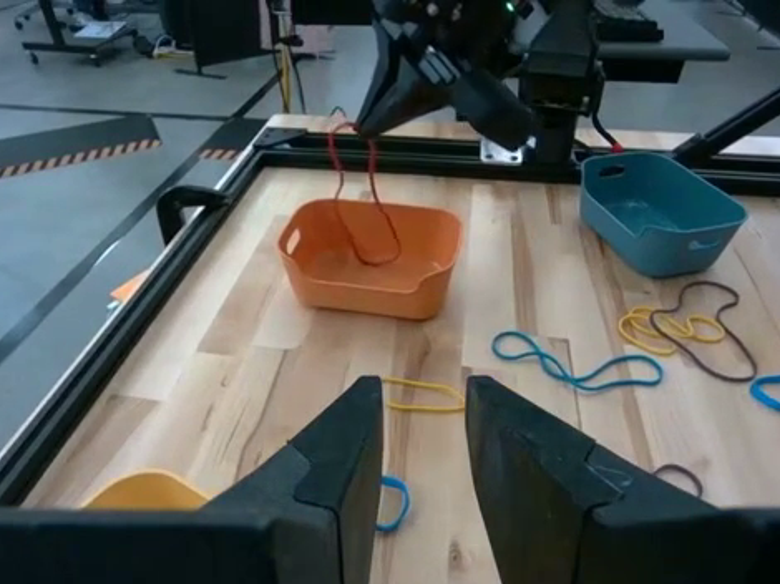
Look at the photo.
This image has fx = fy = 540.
- Can you estimate how wide the teal basket located at (667,238) actually is in inches?
- 6 inches
- Not the pixel distance, the real one: how far is the orange basket located at (362,292) from the teal basket located at (667,238) in inches?
- 11 inches
